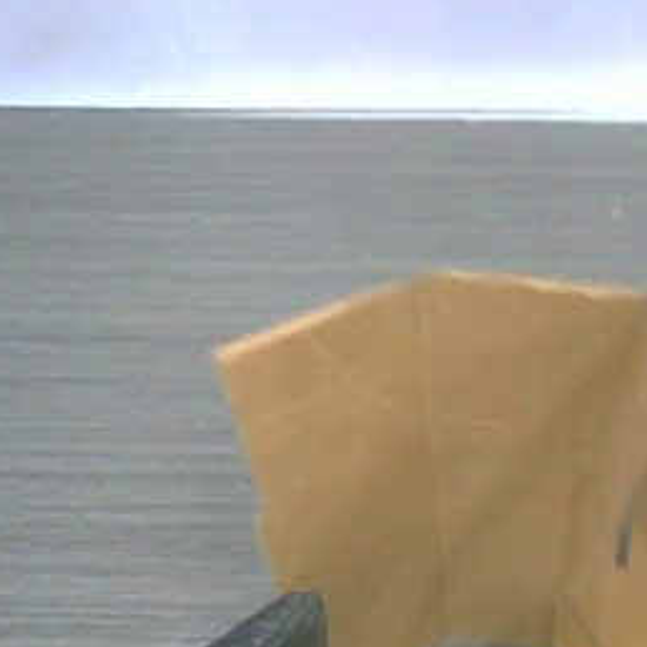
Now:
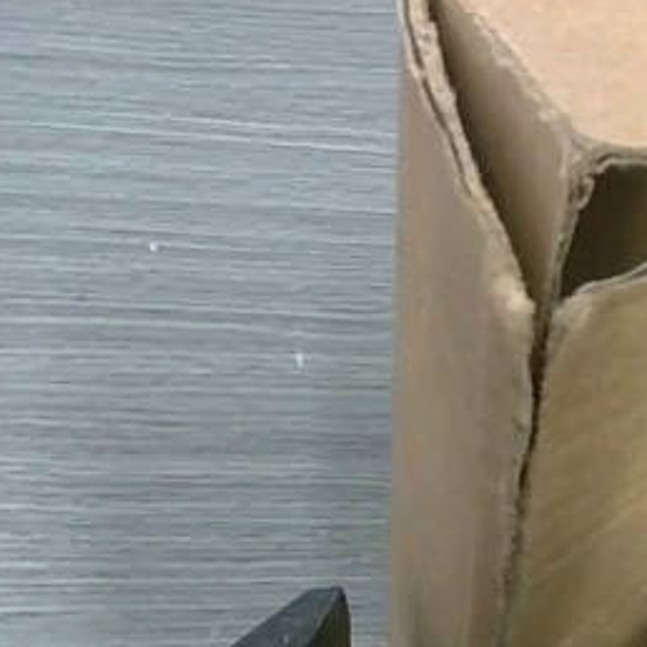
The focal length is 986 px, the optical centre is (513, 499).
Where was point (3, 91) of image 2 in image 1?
hidden
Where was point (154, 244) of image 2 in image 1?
hidden
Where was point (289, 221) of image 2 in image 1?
hidden
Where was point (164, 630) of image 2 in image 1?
out of view
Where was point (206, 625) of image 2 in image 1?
out of view
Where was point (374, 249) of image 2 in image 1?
hidden
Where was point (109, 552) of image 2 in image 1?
out of view
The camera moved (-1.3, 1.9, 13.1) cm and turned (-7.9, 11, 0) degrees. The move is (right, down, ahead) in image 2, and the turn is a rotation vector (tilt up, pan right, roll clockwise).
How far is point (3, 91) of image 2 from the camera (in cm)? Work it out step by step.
Match in image 1: hidden, so can't triangulate
Estimated depth ~ 29.5 cm
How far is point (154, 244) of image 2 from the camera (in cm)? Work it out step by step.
Match in image 1: hidden, so can't triangulate
Estimated depth ~ 28.3 cm
